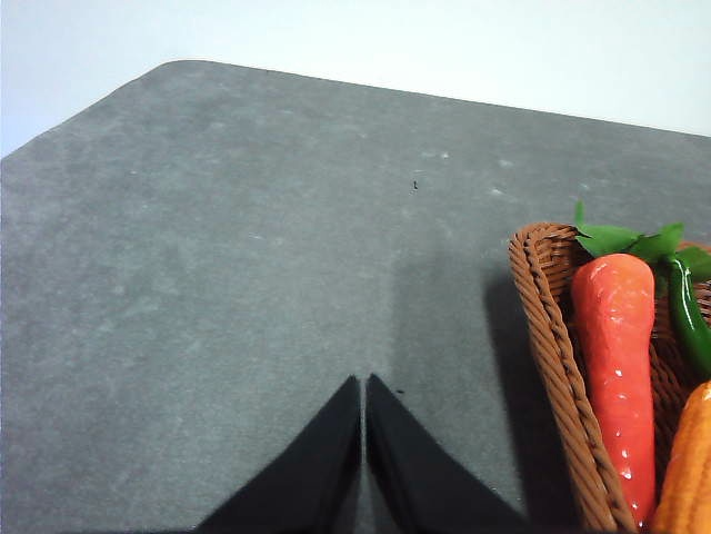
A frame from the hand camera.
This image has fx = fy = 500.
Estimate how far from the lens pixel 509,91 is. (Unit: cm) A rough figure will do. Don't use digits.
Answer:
seventy-one centimetres
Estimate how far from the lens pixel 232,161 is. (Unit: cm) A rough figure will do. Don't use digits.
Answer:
forty-seven centimetres
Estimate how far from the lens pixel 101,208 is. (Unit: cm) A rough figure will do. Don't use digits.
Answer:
thirty-eight centimetres
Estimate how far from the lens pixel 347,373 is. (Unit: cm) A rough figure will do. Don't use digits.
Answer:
twenty-eight centimetres
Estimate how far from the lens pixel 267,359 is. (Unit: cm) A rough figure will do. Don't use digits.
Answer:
twenty-eight centimetres
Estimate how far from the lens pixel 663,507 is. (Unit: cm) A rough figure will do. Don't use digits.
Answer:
twenty centimetres
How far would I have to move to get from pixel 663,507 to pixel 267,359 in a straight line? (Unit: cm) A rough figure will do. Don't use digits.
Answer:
twenty centimetres
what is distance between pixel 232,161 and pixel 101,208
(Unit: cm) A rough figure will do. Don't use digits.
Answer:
thirteen centimetres
